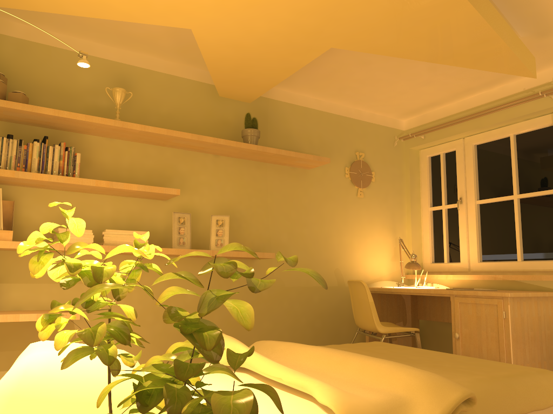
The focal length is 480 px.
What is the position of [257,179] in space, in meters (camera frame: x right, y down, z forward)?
(-0.15, -0.22, 3.90)

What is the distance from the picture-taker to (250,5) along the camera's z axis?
2413 millimetres

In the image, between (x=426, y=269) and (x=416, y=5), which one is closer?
(x=416, y=5)

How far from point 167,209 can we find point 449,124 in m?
2.68

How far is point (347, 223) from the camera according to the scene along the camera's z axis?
4.35 metres

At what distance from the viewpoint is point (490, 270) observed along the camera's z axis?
4071 millimetres

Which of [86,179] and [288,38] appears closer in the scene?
[288,38]

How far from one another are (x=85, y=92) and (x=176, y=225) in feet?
3.59

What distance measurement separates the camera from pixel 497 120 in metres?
4.00

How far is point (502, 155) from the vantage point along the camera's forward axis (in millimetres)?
4104

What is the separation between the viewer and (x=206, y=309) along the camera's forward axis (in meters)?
0.64

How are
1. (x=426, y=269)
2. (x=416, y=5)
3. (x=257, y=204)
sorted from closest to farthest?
(x=416, y=5), (x=257, y=204), (x=426, y=269)

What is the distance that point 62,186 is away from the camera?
2.95 meters

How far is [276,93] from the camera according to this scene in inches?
162

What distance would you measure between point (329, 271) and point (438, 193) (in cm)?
139

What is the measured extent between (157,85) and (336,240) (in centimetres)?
199

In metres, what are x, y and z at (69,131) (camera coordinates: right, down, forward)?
(-1.37, -0.50, 3.17)

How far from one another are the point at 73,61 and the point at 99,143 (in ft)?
1.88

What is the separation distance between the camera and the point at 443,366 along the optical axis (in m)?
2.06

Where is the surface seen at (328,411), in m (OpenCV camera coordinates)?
(0.16, 0.64, 1.49)

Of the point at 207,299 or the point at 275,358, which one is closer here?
the point at 207,299

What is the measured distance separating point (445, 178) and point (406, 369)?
10.7 feet

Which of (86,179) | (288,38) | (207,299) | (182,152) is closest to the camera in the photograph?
(207,299)
